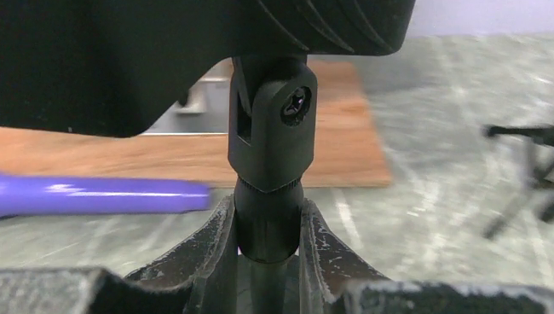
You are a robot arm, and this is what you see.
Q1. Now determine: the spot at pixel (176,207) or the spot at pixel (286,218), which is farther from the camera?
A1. the spot at pixel (176,207)

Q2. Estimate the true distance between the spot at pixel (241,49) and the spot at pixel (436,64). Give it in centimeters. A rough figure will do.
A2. roughly 57 cm

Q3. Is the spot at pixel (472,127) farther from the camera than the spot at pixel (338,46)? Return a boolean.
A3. true

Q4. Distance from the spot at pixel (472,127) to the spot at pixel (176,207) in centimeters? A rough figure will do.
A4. roughly 38 cm

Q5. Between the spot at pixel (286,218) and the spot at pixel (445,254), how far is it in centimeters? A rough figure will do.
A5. roughly 28 cm

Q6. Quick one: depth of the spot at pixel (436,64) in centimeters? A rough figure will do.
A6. roughly 57 cm

